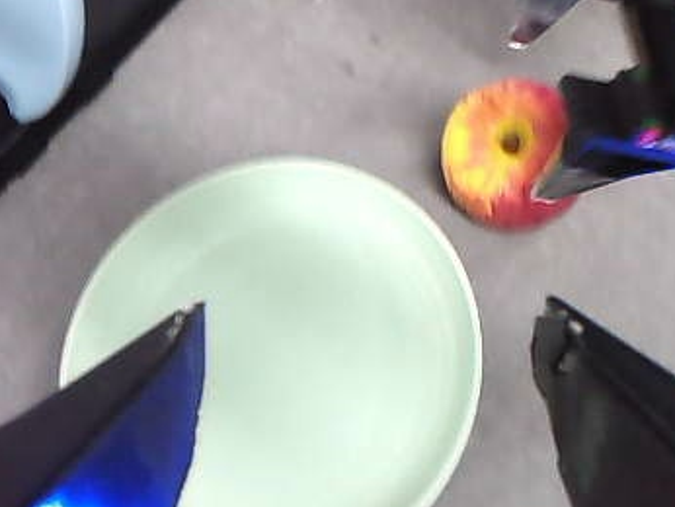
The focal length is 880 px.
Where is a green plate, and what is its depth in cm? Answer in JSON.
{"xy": [344, 326], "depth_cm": 44.6}
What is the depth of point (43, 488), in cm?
8.2
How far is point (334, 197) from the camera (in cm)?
46.6
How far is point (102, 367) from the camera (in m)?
0.11
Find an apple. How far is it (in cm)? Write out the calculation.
Location: (504, 135)
Edges: (499, 83), (512, 229)
Apparent size = sqrt((512 - 499)^2 + (229 - 83)^2) = 147 px
Real size ≈ 7.0 cm
Distance = focal length * real size / apparent size = 880 * 7.0 / 147 = 41.9 cm
